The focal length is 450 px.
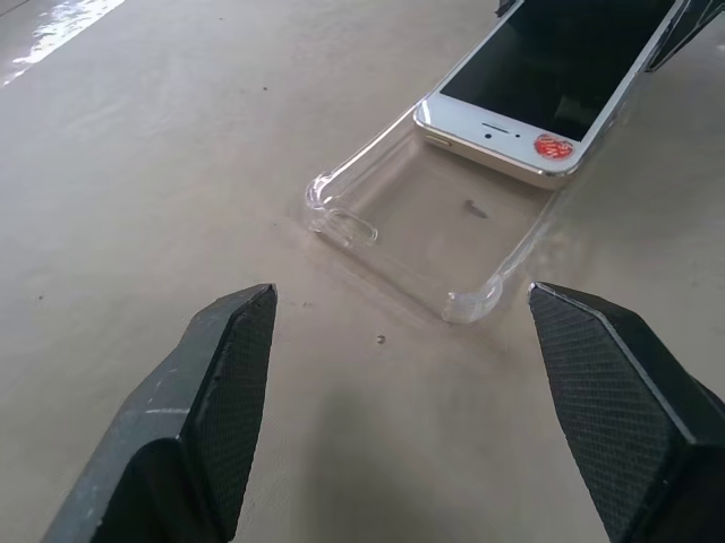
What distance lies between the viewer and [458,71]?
0.154 metres

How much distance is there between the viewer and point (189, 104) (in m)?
0.162

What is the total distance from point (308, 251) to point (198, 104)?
7.9cm

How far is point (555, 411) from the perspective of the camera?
0.102m

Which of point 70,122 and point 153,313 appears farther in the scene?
point 70,122

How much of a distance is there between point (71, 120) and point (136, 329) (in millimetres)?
93

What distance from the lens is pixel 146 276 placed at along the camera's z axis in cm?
12.1

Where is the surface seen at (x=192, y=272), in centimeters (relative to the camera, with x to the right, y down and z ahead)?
(-4.7, 0.0, 12.2)

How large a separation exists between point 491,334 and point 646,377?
5.3cm

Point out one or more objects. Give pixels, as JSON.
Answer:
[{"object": "clear plastic phone case", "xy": [420, 232]}]

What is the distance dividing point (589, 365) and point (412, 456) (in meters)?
0.042

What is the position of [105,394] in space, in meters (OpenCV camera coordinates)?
(-0.059, 0.028, 0.101)

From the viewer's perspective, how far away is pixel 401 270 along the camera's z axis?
4.93 inches

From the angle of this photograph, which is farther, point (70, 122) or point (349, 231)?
point (70, 122)

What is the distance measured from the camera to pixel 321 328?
11.4 centimetres

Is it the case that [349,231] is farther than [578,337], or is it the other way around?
[349,231]

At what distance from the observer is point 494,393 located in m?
0.106

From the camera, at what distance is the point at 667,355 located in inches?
2.63
